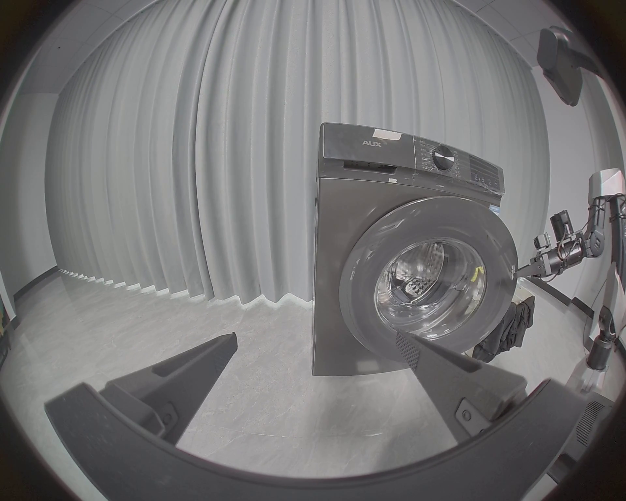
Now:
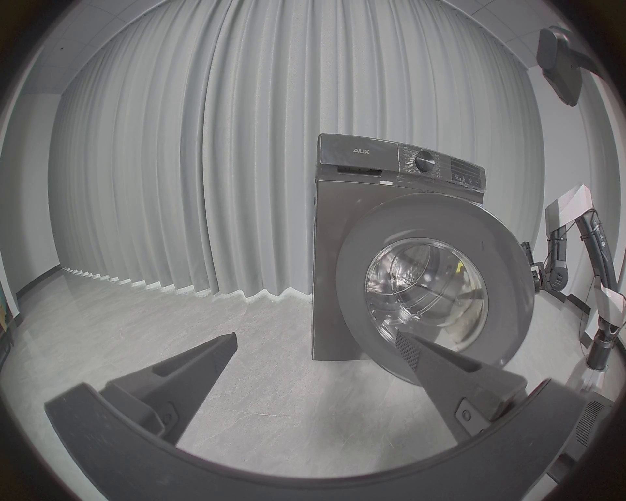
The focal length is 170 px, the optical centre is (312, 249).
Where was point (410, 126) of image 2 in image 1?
[418, 120]
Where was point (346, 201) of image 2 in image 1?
[354, 203]
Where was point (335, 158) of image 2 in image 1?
[340, 151]
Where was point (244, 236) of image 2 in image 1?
[239, 240]
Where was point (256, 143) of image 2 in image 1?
[252, 139]
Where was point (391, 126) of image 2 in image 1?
[397, 120]
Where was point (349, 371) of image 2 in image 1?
[351, 387]
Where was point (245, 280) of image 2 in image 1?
[241, 286]
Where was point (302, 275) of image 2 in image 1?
[302, 281]
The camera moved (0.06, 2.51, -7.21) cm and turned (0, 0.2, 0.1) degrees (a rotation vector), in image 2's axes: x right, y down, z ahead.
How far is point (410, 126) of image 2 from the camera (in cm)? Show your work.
Same point in image 1: (418, 120)
Lens distortion: too large to triangulate
Depth by eye: about 78.5 cm
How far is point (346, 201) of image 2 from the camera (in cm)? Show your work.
Same point in image 1: (354, 203)
Lens distortion: small
With the camera's turn undone = (354, 203) rotated by (0, -0.2, -0.1) degrees = (353, 203)
Parallax in x = 353 - 346 = 7 px, too small to triangulate
Depth by eye: about 44.1 cm
